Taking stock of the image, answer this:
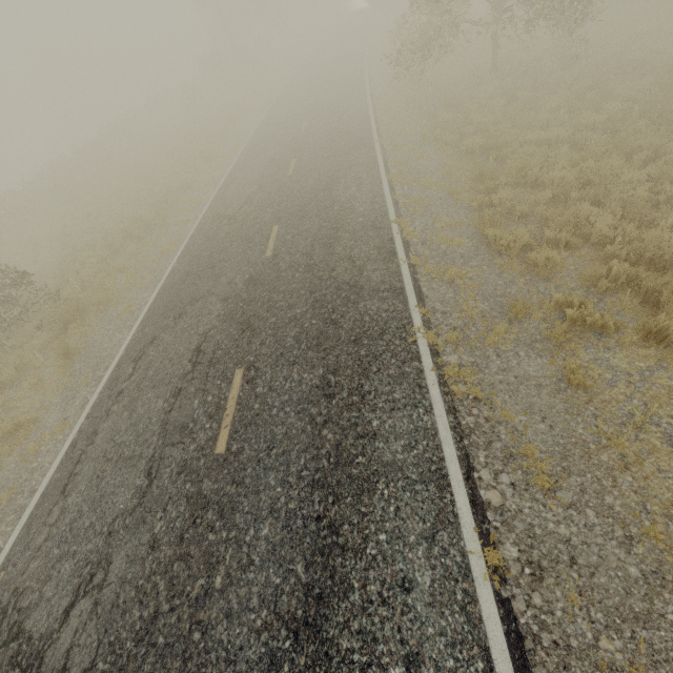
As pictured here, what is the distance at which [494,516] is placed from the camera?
4.24 meters

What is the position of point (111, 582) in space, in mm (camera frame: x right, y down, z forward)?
(-3094, 3383, 4637)

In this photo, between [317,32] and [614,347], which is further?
[317,32]

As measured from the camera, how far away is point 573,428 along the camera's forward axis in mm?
4742

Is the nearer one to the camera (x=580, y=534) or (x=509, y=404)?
(x=580, y=534)

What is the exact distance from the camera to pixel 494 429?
500 cm

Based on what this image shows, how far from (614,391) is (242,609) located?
5841 mm

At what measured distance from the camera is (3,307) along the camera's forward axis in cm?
1015

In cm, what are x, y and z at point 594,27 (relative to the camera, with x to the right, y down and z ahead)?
(1349, -1612, 1758)

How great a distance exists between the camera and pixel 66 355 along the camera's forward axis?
9047 mm

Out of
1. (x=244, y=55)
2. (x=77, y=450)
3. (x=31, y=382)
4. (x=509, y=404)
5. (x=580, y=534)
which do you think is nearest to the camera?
(x=580, y=534)

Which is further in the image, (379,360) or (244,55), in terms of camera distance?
(244,55)

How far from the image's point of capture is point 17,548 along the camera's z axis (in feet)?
17.9

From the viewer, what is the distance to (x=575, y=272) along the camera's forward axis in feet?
22.0

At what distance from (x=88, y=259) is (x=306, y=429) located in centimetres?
1213

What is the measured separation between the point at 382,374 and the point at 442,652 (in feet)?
11.7

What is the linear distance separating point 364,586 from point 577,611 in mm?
2239

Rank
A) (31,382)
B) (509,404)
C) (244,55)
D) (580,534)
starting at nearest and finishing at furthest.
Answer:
(580,534) < (509,404) < (31,382) < (244,55)

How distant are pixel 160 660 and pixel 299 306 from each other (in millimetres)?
5976

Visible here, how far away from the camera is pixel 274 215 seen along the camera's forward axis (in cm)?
1138

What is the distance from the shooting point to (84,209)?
17938 millimetres

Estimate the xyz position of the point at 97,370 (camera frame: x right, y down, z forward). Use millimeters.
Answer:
(-6004, 858, 8445)
